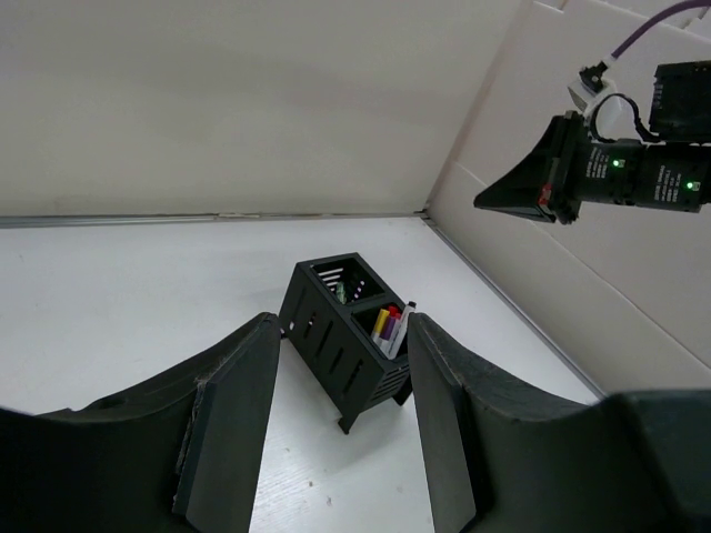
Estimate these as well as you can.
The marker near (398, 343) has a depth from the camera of 0.544 m.
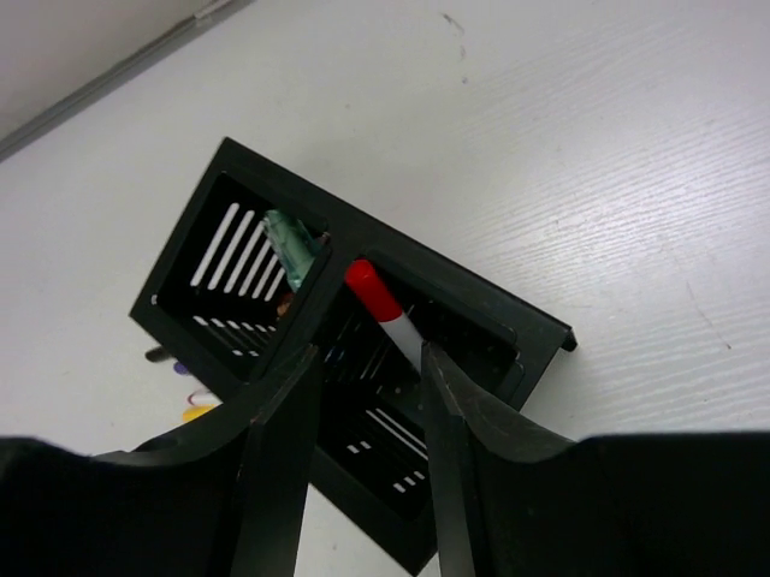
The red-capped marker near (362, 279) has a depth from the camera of 0.192 m.
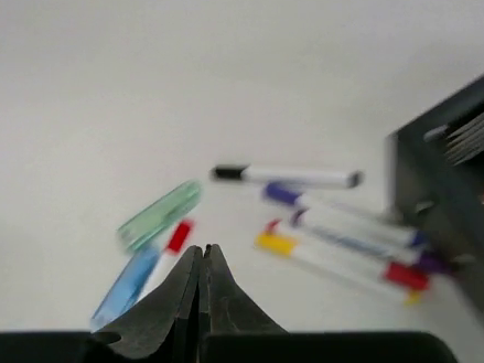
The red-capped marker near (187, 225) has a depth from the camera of 0.379 m.
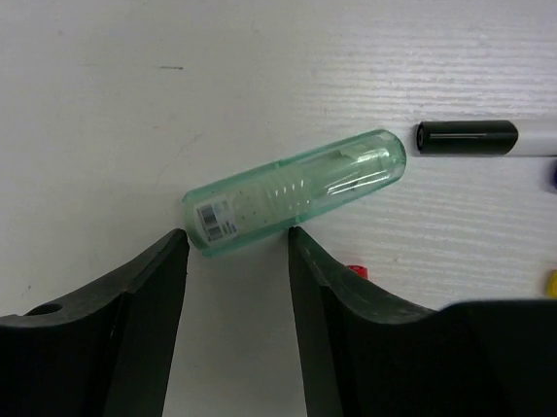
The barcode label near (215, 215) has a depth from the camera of 0.150 m.
